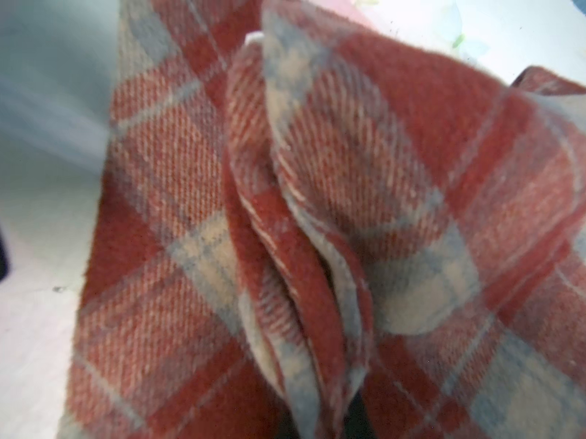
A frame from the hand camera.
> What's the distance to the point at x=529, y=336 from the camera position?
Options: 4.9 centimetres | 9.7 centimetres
9.7 centimetres
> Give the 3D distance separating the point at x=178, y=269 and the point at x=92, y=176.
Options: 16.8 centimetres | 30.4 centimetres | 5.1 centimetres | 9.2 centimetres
5.1 centimetres
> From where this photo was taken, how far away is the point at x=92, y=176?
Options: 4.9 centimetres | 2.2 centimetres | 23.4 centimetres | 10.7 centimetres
10.7 centimetres
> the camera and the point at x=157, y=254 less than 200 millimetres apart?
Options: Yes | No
Yes
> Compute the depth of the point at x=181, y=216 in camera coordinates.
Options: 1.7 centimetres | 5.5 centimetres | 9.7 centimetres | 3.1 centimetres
9.7 centimetres
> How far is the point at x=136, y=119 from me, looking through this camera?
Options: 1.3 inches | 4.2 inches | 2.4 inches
4.2 inches
